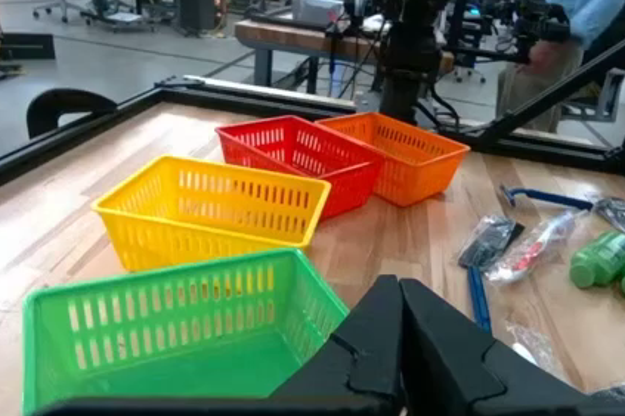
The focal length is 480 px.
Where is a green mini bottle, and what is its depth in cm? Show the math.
Location: (597, 263)
Edge pixels: (587, 244), (615, 274)
Span in pixels = √((615 − 587)² + (274 − 244)²) = 41 px
Actual span ≈ 3.9 cm
Depth = focal length × actual span / span in pixels = 480 × 3.9 / 41 = 45.7 cm
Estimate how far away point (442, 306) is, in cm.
8.8
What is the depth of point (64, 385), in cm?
27.5
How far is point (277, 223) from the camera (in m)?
0.49
